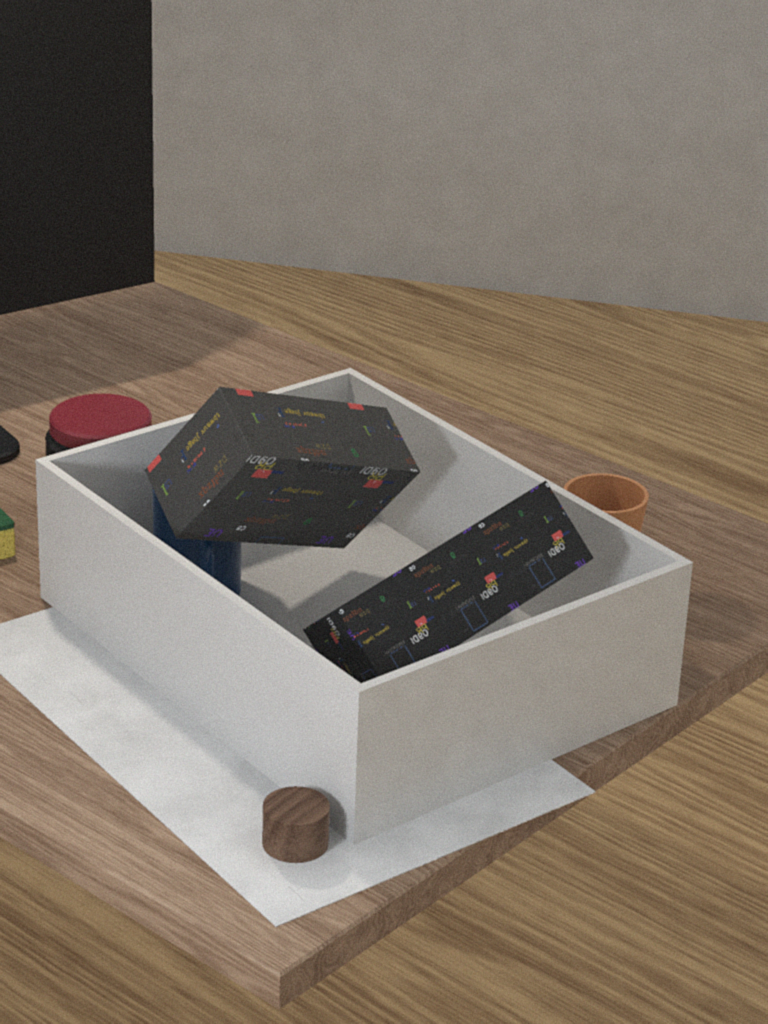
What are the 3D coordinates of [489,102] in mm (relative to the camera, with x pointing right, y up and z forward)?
(186, 724, 4184)

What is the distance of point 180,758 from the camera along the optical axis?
165.5cm

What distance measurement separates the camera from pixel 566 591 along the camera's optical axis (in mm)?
1796

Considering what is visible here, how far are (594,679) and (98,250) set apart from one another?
27.26 inches

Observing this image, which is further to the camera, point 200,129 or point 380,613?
point 200,129

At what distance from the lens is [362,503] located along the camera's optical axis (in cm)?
180.1

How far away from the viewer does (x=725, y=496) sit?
364.5 cm

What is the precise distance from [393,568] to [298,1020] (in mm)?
808

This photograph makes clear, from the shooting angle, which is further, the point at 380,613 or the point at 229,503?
the point at 229,503

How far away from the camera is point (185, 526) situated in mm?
1714

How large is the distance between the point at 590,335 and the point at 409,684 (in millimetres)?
2689

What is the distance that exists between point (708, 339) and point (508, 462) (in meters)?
2.428

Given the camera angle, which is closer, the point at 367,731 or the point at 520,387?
the point at 367,731

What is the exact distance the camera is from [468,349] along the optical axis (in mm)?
4103

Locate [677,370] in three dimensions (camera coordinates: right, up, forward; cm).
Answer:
(50.3, 24.2, 405.6)

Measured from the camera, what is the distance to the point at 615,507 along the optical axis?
6.145ft

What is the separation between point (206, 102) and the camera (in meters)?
4.300
